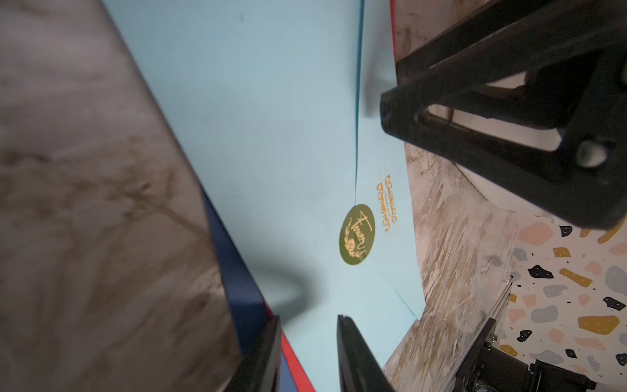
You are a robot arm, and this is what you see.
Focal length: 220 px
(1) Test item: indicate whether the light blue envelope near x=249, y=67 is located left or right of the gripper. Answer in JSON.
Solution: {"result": "left"}
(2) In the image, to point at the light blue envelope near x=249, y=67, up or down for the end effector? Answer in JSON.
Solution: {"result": "up"}
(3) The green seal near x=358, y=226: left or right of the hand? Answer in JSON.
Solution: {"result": "right"}
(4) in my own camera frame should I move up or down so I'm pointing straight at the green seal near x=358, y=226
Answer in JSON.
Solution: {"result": "up"}
